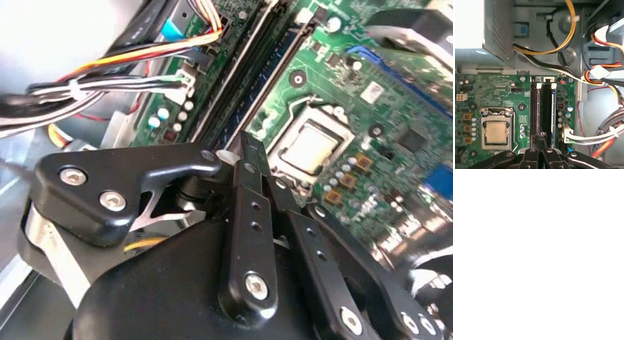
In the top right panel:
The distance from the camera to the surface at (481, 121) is 20.5 centimetres.
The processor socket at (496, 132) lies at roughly 20.7 centimetres from the camera.
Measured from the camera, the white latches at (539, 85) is 19.6 centimetres away.
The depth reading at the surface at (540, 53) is 18.2 centimetres.
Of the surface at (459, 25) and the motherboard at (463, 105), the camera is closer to the surface at (459, 25).
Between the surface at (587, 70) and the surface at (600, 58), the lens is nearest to the surface at (587, 70).
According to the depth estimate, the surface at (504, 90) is 21.2 centimetres from the camera.
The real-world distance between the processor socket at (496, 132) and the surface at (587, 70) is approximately 15.9 centimetres.
